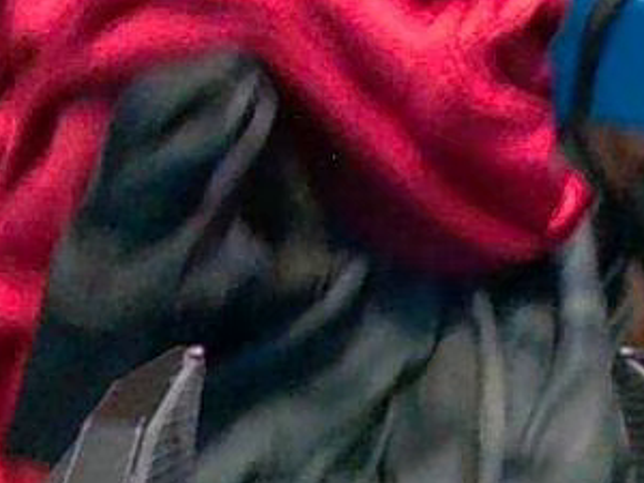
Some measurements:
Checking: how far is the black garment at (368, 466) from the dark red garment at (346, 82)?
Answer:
10.8 cm
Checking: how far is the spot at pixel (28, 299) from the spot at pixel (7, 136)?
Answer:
4.7 cm
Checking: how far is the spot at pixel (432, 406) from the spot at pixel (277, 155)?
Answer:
8.8 cm
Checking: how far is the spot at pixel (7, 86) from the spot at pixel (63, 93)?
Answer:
3.5 cm
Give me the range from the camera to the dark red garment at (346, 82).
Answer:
22.2 cm
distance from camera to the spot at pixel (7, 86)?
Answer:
25.9 cm
